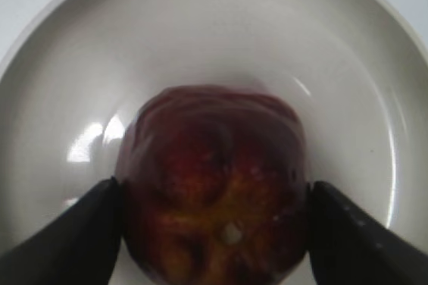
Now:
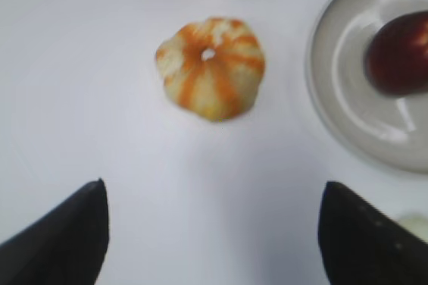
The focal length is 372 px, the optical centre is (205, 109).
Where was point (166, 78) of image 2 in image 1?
out of view
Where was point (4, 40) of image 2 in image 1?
out of view
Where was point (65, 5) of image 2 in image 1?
out of view
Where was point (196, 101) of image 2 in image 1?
out of view
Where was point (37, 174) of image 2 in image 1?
out of view
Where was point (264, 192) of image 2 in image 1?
out of view
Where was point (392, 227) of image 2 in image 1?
on the gripper
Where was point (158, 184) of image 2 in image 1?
out of view
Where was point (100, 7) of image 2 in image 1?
out of view
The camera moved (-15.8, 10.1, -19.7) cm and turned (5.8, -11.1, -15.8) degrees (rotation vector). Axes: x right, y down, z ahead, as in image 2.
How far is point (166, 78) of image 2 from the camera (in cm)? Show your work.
Match in image 1: out of view, so can't triangulate
Estimated depth ≈ 34.4 cm
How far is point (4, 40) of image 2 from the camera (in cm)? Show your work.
Match in image 1: out of view, so can't triangulate
Estimated depth ≈ 37.4 cm
